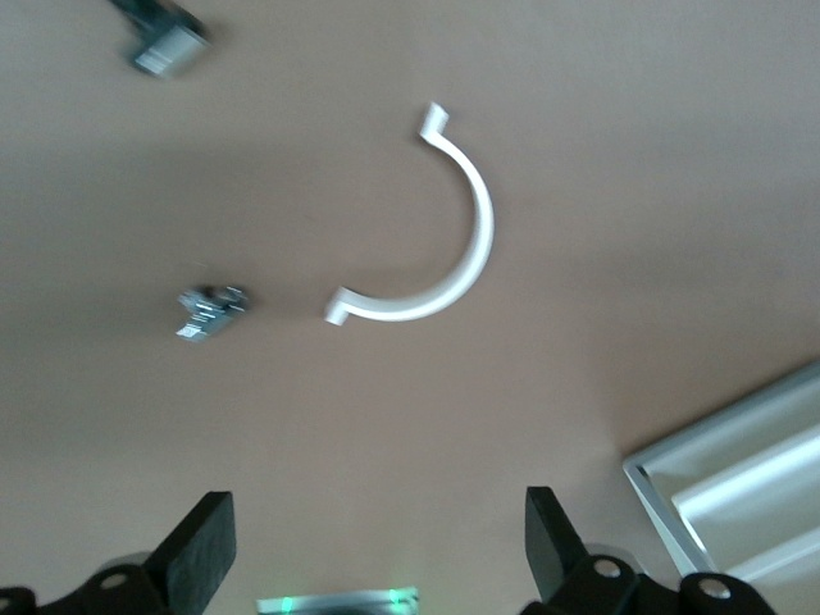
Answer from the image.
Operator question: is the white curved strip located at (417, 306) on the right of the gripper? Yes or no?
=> yes
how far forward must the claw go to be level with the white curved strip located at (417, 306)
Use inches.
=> Still 10.9 inches.
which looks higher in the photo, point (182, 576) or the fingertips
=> In the photo, the fingertips appear higher than point (182, 576).
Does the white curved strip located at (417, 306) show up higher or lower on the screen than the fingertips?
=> In the photo, the white curved strip located at (417, 306) appears higher than the fingertips.
